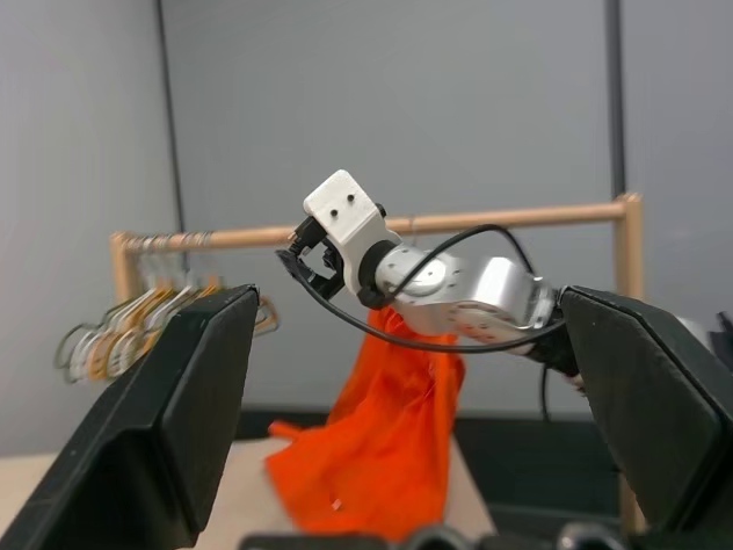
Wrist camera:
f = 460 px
Am I right that the surface at 508,348 is closer to the camera than the surface at 372,250, or not?
Yes

How far is the surface at 290,458 from me, looking through this camera? Round it.
23 inches

i need the depth for the surface at 411,302
Round it.
14 inches

Estimate depth: the surface at 318,485. Round it.
21 inches

What's the z-distance of the surface at 184,270 from the camera? Round it.
28 inches

The surface at 142,397 is less than 3 inches from camera, true?
Yes

how far away is the surface at 290,458 from the surface at 142,397
Round it.
22 inches

